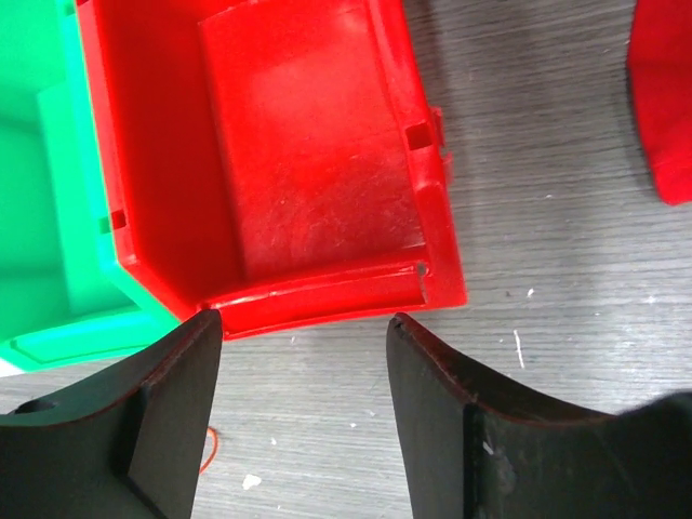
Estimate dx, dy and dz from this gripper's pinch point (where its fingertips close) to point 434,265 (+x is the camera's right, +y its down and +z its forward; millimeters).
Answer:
(45, -18, 18)

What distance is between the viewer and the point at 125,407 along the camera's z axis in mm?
72

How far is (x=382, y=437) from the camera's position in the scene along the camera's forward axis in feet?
0.739

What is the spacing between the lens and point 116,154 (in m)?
0.170

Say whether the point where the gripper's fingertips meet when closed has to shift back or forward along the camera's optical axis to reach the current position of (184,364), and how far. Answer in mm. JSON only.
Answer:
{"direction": "back", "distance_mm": 47}

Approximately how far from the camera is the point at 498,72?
209 mm

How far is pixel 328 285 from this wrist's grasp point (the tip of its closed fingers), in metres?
0.039

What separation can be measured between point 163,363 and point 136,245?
88 mm

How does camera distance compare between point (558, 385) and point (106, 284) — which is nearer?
point (558, 385)

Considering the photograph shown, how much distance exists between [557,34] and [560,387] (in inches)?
5.86

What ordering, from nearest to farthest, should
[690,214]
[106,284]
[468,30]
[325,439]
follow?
1. [690,214]
2. [468,30]
3. [325,439]
4. [106,284]

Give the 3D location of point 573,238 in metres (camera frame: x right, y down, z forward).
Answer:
(0.094, -0.009, 0.202)

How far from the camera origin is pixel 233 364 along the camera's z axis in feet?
0.810

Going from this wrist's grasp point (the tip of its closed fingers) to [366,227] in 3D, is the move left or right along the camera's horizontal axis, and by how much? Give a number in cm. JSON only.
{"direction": "right", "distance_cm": 2.4}

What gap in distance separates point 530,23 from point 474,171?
0.066m

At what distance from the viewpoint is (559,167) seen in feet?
0.667

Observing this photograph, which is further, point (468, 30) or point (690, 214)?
point (468, 30)

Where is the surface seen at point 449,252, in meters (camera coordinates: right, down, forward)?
(0.035, -0.002, 0.163)

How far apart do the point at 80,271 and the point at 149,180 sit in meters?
0.126

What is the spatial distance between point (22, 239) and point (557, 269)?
0.276 metres

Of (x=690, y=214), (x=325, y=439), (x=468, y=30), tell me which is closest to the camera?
(x=690, y=214)

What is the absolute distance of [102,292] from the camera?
266 mm

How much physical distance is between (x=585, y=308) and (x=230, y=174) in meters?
0.177

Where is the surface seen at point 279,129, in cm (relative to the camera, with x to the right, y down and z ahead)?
(-3.4, -6.6, 23.6)

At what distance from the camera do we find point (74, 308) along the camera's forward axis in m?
0.271

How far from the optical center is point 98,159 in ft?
0.567

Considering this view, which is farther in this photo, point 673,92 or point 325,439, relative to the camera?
point 325,439
